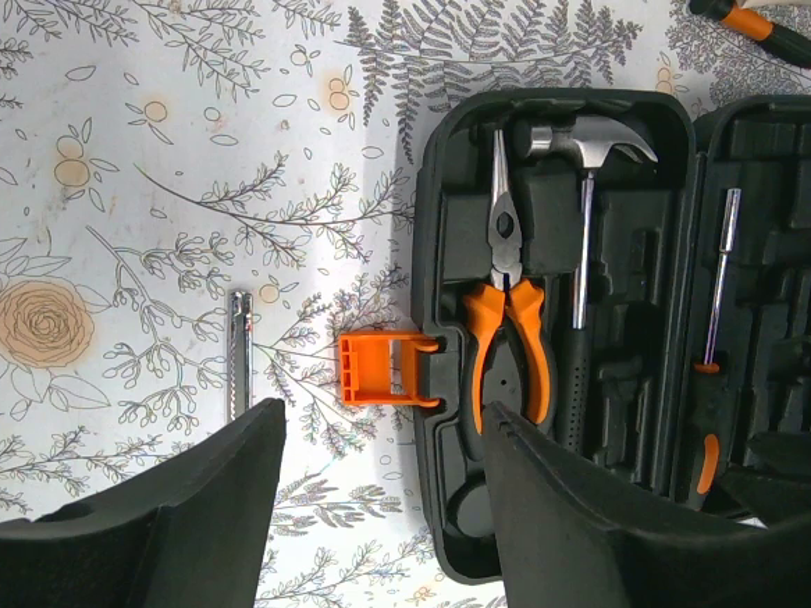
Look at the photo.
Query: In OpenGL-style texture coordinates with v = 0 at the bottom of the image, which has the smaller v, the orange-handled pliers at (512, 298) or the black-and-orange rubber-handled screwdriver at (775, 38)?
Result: The orange-handled pliers
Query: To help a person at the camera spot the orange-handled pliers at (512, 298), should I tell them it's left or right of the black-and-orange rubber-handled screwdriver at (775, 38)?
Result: Left
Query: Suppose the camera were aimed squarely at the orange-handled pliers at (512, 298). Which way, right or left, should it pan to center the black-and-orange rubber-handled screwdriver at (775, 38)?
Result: Right
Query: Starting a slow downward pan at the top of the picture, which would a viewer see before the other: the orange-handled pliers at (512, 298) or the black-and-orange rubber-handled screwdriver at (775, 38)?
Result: The black-and-orange rubber-handled screwdriver
